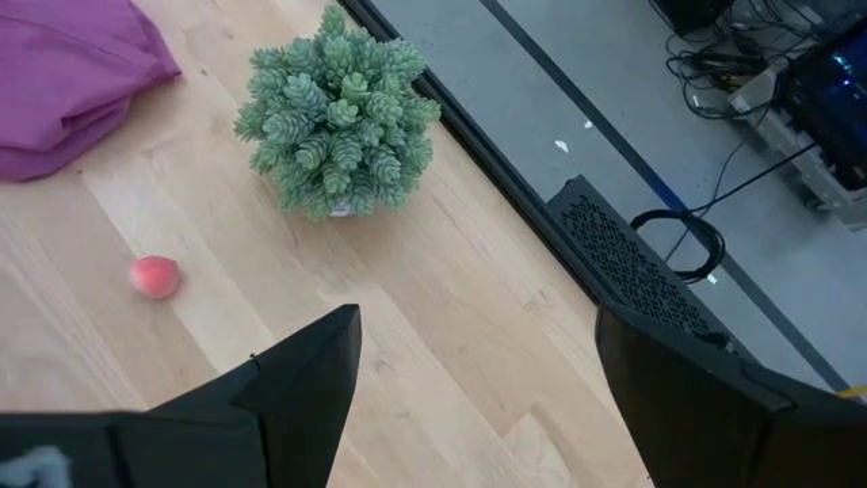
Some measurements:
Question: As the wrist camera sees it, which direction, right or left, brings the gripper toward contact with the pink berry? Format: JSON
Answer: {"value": "left"}

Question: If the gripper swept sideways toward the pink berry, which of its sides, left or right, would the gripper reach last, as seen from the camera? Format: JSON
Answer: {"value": "left"}

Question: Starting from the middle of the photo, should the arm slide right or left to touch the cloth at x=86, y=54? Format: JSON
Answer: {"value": "left"}

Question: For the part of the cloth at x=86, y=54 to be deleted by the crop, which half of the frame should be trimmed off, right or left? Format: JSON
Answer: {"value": "left"}

